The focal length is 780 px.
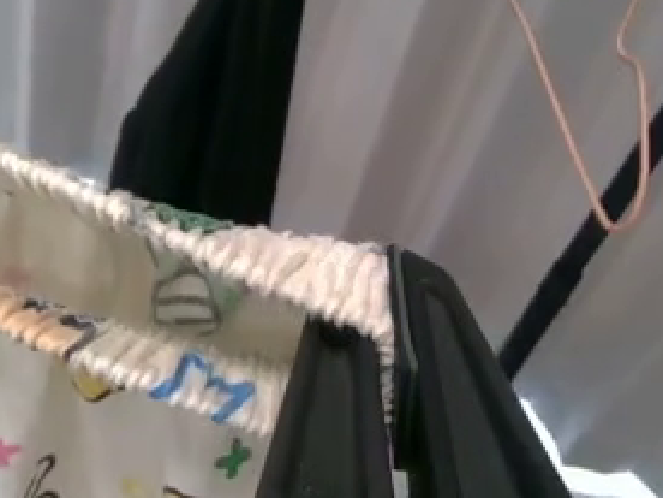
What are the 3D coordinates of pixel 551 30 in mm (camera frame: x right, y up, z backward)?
(301, 299, -1099)

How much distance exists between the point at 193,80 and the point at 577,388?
3.347 feet

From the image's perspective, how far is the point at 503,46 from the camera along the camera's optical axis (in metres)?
1.138

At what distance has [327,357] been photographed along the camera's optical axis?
0.367ft

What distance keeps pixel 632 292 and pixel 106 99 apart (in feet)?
3.289

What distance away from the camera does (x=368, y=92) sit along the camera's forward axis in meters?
1.278

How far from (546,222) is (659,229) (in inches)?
6.49

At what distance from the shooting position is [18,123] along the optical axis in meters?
1.573

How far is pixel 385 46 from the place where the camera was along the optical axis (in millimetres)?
1225

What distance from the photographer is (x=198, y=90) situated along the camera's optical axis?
62.4cm

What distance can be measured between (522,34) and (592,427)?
0.720 m

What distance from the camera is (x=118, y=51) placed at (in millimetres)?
1430

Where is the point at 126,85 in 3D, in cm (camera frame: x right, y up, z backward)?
(-37.9, 30.0, -145.3)

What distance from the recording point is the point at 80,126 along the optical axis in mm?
1543

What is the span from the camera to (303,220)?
144.2 centimetres

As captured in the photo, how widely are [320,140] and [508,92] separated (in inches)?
13.52

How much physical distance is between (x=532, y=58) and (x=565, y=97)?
7.3 cm

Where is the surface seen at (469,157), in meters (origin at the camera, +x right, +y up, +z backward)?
(0.214, 0.141, -1.236)
